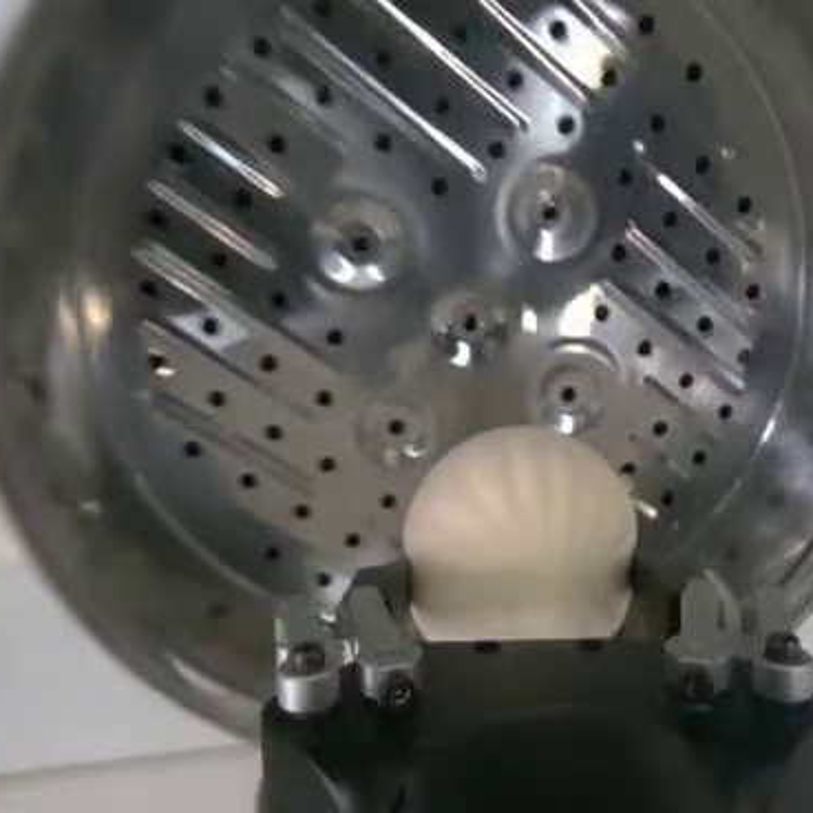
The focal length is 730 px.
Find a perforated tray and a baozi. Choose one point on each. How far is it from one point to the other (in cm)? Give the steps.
Perforated tray: at (458, 288), depth: about 25.6 cm
Baozi: at (520, 537), depth: about 21.5 cm
Gap across the image: about 8.4 cm
Depth gap = 25.6 - 21.5 = 4.1 cm
Total distance = sqrt(gap across the image^2 + depth gap^2) = sqrt(8.4^2 + 4.1^2) = 9.3 cm
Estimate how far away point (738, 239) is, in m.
0.27
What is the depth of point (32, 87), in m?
0.18
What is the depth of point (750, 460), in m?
0.29
